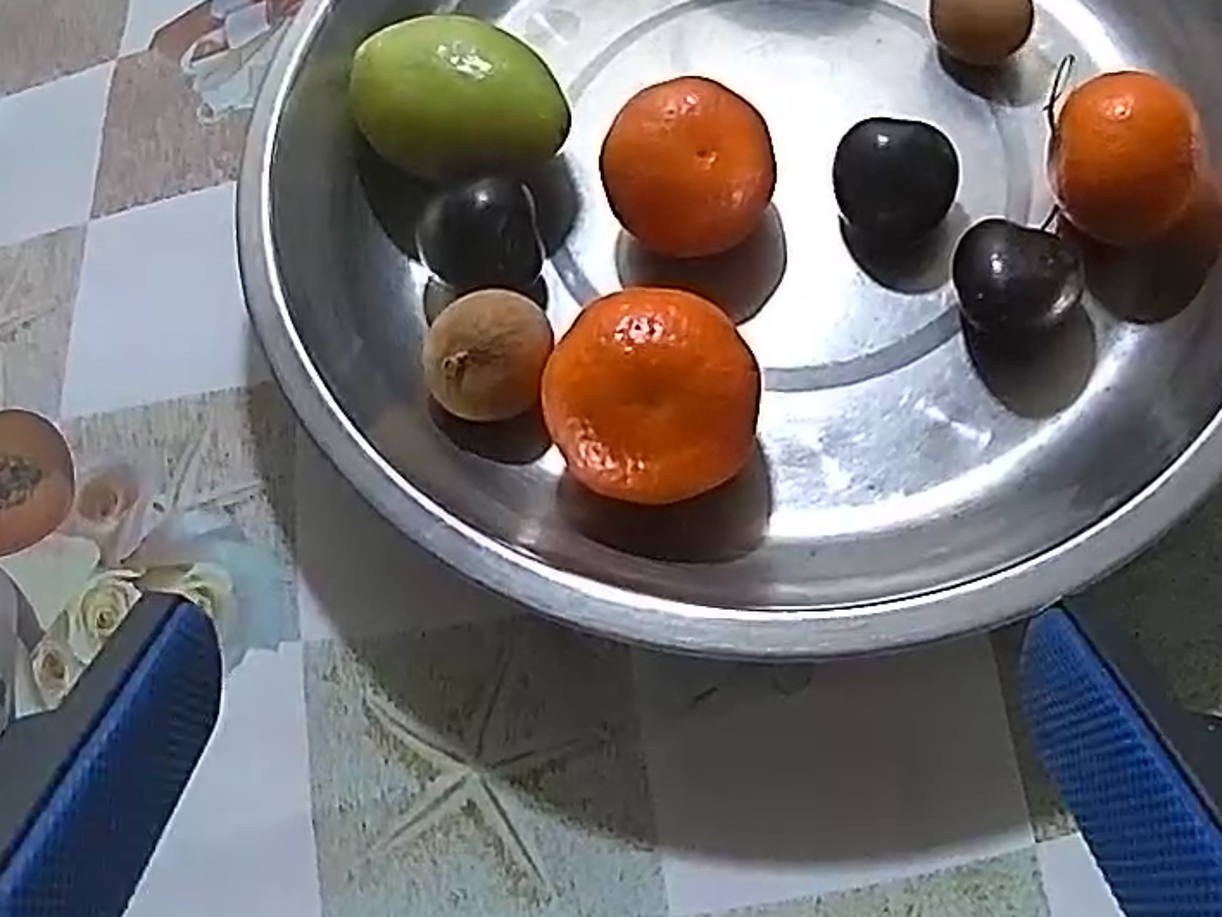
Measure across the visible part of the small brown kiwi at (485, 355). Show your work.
True size ≈ 2.7 cm
Endpoints: (467, 420), (504, 289)
Apparent size = √((504 - 467)² + (420 - 289)²) = 136 px
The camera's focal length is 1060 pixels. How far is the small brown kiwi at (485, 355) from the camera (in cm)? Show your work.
Distance from the camera = focal length × true size / apparent size = 1060 × 2.7 / 136 = 21.0 cm
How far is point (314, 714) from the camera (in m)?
0.194
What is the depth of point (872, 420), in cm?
20.5
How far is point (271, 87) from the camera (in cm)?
23.2
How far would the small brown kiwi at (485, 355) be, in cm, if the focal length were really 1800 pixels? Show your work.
Distance from the camera = focal length × true size / apparent size = 1800 × 2.7 / 136 = 35.7 cm
